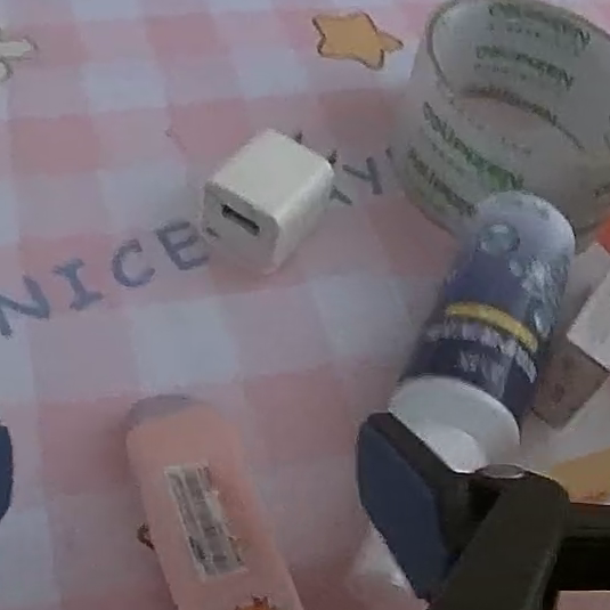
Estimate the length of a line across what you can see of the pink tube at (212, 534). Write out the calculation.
Real span ≈ 2.5 cm
Edge pixels: (155, 555), (265, 516)
Span in the image = √((265 − 155)² + (555 − 516)²) = 117 px
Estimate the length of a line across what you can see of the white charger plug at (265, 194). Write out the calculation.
Real span ≈ 4.1 cm
Edge pixels: (224, 264), (297, 141)
Span in the image = √((297 − 224)² + (264 − 141)²) = 143 px
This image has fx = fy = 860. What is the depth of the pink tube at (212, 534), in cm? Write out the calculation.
Depth = focal length × real span / span in the image = 860 × 2.5 / 117 = 18.4 cm
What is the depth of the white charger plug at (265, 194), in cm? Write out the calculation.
Depth = focal length × real span / span in the image = 860 × 4.1 / 143 = 24.7 cm
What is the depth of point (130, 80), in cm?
29.6
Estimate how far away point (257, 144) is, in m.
0.241
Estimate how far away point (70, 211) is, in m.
0.254
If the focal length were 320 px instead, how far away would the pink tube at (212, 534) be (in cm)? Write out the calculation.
Depth = focal length × real span / span in the image = 320 × 2.5 / 117 = 6.8 cm
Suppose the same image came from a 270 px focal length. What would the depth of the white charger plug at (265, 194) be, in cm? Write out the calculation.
Depth = focal length × real span / span in the image = 270 × 4.1 / 143 = 7.7 cm
